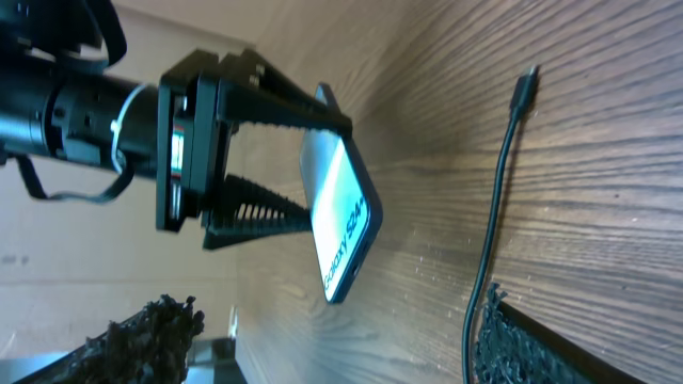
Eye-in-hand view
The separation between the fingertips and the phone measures 10.0cm.
